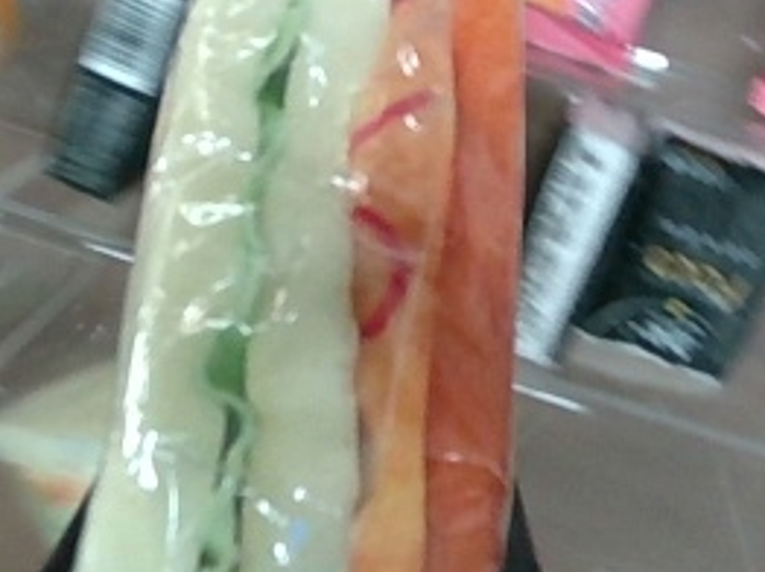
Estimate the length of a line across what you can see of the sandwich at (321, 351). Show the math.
True span ≈ 4.6 cm
Endpoints: (124, 329), (513, 374)
Span in the image = √((513 − 124)² + (374 − 329)²) = 392 px
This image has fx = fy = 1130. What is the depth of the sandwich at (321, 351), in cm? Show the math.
Depth = focal length × true span / span in the image = 1130 × 4.6 / 392 = 13.3 cm
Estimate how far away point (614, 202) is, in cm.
33.0
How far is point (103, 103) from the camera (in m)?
0.342
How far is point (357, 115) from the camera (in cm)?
14.3
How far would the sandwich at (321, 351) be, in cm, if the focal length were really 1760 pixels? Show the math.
Depth = focal length × true span / span in the image = 1760 × 4.6 / 392 = 20.7 cm
